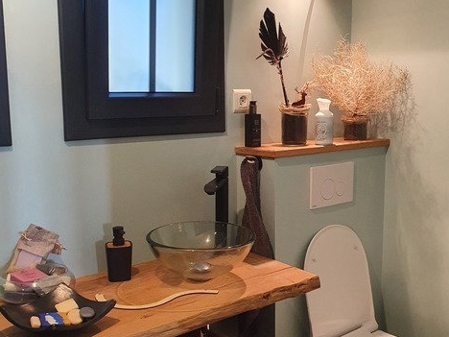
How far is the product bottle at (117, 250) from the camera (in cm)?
162.7
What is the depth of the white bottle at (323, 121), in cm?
209.1
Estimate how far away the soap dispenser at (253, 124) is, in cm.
200.1
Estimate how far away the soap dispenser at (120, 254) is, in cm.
162.7
